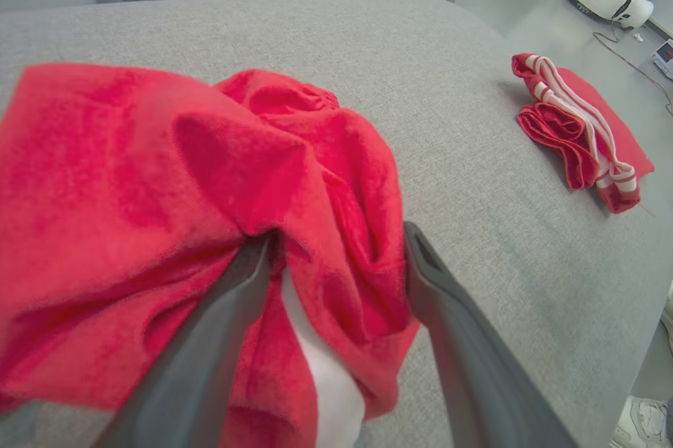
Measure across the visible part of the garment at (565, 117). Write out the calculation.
True size ≈ 18.2 cm
Edges: (515, 55), (636, 203)
Apparent size = √((636 − 515)² + (203 − 55)²) = 191 px
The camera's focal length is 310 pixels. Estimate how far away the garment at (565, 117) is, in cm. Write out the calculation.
Distance = focal length × true size / apparent size = 310 × 18.2 / 191 = 29.5 cm
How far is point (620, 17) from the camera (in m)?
2.164
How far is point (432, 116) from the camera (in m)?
0.252
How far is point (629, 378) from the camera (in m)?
0.208
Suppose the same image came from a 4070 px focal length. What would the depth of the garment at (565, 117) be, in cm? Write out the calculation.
Distance = focal length × true size / apparent size = 4070 × 18.2 / 191 = 387.8 cm
